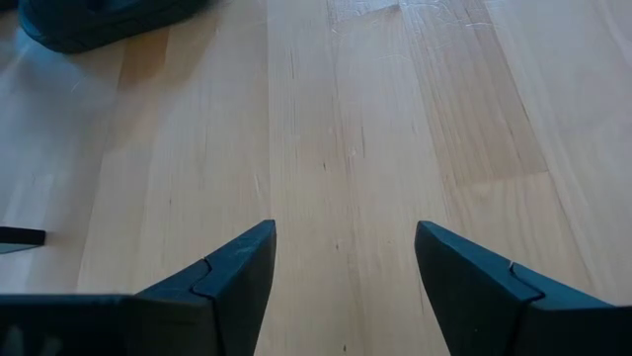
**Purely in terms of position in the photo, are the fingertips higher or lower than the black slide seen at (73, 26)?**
Lower

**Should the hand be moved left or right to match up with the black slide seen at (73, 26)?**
Left

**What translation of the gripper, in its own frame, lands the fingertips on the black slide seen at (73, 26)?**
23.3 cm left; 8.9 cm up; 22.0 cm forward

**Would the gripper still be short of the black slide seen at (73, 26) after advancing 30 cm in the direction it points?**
Nope

